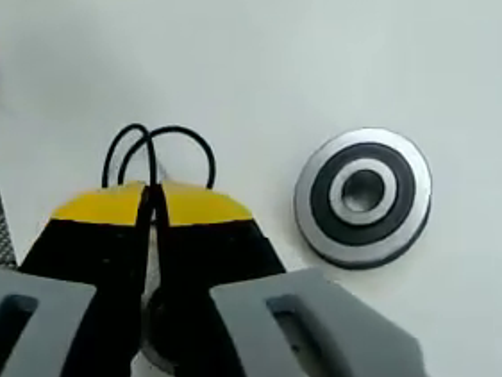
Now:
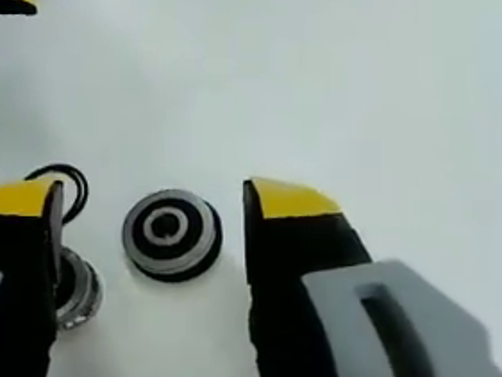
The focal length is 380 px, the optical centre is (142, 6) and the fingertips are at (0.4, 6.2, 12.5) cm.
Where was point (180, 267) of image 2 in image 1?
[389, 249]
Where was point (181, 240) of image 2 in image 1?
[389, 210]
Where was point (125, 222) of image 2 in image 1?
[297, 191]
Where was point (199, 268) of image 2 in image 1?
[406, 247]
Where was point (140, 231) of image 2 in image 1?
[324, 202]
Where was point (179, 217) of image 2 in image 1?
[383, 174]
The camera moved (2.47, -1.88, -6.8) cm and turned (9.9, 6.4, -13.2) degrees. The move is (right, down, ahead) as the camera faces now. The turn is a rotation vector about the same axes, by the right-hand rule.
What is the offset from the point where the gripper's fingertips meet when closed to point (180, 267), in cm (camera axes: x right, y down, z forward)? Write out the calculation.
Match in image 1: (389, 249)
Lens distortion: too large to triangulate
Depth ≈ 13.0 cm
Right of the camera ≈ 1.6 cm
Down from the camera ≈ 10.8 cm
From the fingertips = (right, down, depth) - fingertips = (1.6, 10.8, 13.0) - (0.4, 6.2, 12.5) = (1.2, 4.6, 0.5) cm
Would the fingertips close on that exact spot? no
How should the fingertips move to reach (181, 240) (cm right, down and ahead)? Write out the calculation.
Match in image 1: (389, 210)
Lens distortion: too large to triangulate
Depth ≈ 13.6 cm
Right of the camera ≈ 1.6 cm
Down from the camera ≈ 9.7 cm
From the fingertips = (right, down, depth) - fingertips = (1.6, 9.7, 13.6) - (0.4, 6.2, 12.5) = (1.2, 3.5, 1.1) cm
Would the fingertips close on that exact spot? no
